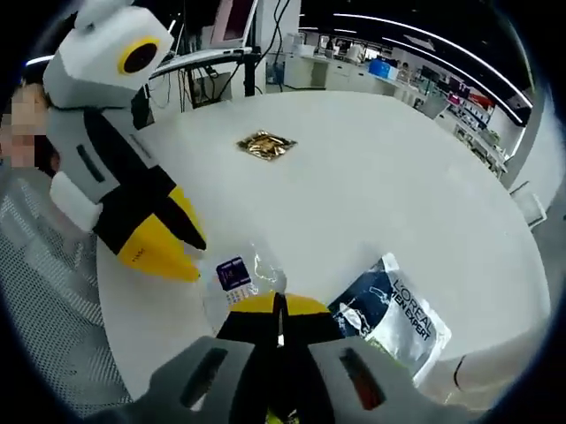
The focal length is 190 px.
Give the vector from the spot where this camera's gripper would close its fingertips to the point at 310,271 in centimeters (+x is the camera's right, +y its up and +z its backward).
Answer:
(1.1, 1.0, -0.8)

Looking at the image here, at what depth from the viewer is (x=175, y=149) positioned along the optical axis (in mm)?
236

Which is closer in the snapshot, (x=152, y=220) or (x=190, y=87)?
(x=152, y=220)

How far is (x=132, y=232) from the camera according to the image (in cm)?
6.3

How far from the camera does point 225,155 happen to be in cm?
22.6

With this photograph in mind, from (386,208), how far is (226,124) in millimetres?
281

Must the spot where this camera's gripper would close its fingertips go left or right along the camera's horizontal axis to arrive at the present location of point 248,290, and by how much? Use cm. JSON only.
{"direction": "left", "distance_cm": 3.5}

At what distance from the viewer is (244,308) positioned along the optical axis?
0.08m

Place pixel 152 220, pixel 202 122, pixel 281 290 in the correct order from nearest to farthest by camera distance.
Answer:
pixel 152 220
pixel 281 290
pixel 202 122

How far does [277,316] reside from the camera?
0.08 m

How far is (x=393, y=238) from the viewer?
0.522 ft

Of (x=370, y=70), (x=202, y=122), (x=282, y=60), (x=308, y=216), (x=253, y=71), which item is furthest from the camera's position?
(x=282, y=60)

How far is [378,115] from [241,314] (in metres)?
0.54

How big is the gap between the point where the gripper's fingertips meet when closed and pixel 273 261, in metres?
0.03

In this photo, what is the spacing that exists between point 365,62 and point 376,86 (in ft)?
5.16

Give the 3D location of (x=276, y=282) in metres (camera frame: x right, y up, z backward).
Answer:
(-0.003, -0.052, -0.130)

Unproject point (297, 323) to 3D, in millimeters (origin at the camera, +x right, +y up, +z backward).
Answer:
(7, -50, -72)

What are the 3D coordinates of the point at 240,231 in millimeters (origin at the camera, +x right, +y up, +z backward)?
(-34, -17, -156)

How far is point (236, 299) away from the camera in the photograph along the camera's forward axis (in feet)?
0.39

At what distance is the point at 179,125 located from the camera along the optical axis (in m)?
0.29

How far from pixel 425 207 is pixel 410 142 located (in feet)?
0.73

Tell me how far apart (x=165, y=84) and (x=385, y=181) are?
5.675 feet

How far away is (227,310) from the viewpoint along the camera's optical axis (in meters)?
0.11

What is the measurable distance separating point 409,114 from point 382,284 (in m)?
0.73

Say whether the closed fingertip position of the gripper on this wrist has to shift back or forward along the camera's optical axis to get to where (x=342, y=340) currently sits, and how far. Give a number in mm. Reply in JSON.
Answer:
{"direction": "back", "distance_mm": 71}

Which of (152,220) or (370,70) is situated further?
(370,70)

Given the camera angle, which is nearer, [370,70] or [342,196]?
[342,196]
